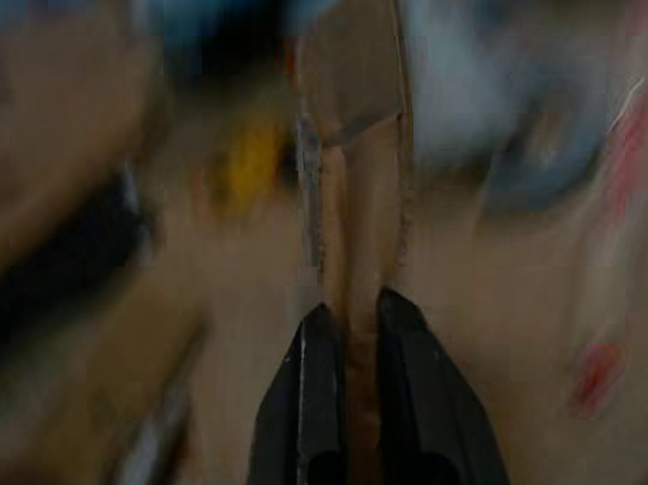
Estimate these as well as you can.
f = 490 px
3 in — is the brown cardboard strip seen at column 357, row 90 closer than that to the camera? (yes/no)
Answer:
No
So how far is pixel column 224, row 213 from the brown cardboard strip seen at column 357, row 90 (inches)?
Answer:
Around 5.0 in
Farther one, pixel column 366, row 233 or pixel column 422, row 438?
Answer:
Pixel column 366, row 233
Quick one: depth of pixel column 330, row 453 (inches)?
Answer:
Around 2.6 in
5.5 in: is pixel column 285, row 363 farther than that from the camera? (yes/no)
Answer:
No
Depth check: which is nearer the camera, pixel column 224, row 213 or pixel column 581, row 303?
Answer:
Pixel column 581, row 303
